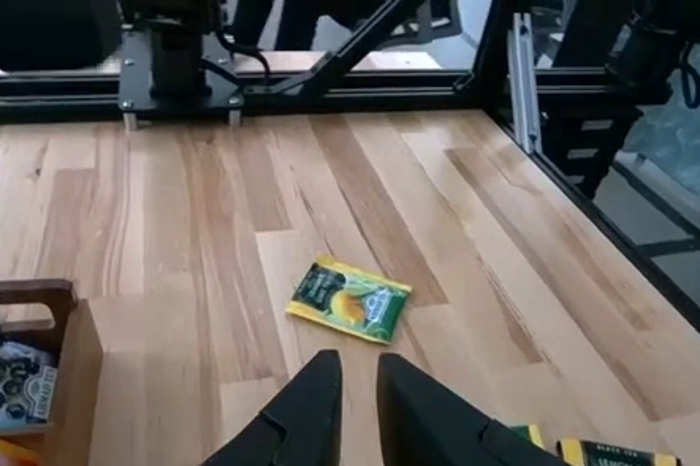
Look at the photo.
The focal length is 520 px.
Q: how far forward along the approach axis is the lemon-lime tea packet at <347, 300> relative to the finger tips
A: 25.2 cm
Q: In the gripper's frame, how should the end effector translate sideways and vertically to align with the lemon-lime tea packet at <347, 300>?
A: Right 0.8 cm, down 7.9 cm
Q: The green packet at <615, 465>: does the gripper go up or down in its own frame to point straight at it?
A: Down
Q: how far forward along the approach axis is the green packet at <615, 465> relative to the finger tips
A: 14.0 cm
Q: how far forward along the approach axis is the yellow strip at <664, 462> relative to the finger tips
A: 14.6 cm
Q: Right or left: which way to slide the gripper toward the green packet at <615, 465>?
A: Right
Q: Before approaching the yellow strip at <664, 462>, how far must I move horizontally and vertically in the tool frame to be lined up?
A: Right 18.7 cm, down 13.8 cm
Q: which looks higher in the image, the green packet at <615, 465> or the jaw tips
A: The jaw tips
